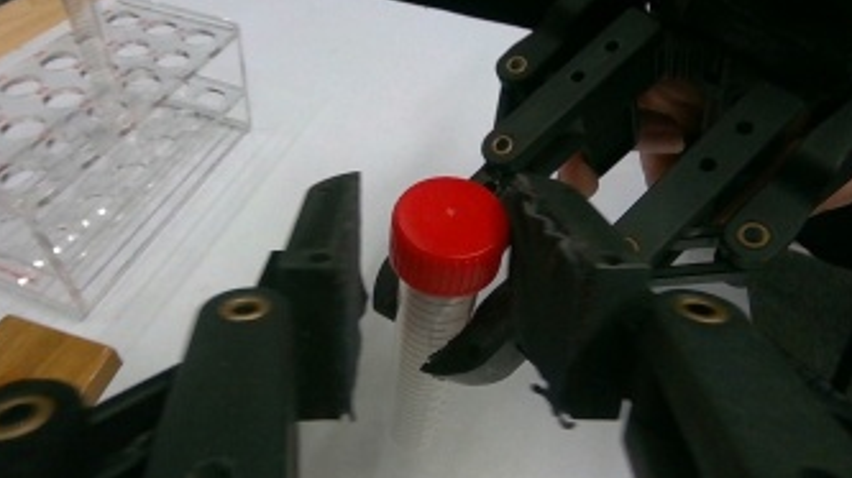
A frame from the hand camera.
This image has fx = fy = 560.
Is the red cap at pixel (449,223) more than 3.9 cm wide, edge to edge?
No
